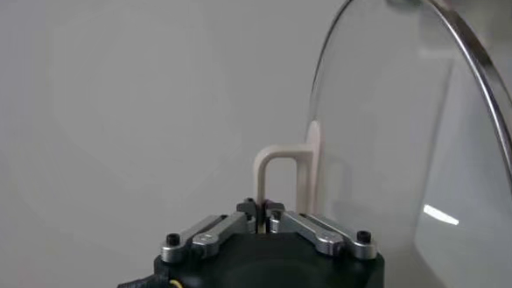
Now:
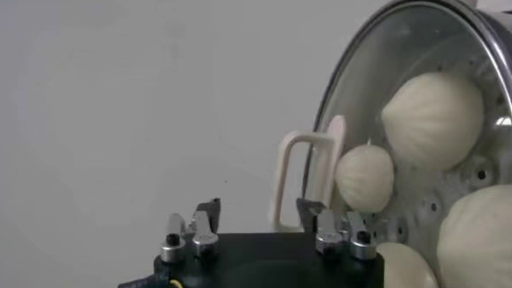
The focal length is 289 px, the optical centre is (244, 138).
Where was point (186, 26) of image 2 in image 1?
out of view
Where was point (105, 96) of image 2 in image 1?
out of view
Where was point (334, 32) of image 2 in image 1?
out of view
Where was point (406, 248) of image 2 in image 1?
out of view
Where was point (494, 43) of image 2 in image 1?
moved
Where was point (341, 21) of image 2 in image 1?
out of view
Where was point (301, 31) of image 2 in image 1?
out of view
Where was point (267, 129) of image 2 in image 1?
out of view
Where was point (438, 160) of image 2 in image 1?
out of view
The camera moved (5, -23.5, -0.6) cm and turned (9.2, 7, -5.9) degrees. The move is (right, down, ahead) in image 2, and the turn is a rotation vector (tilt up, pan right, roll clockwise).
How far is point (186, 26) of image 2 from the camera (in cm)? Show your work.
Match in image 1: out of view, so can't triangulate
Estimated depth ~ 52.5 cm
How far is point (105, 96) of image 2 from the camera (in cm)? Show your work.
Match in image 1: out of view, so can't triangulate
Estimated depth ~ 52.8 cm
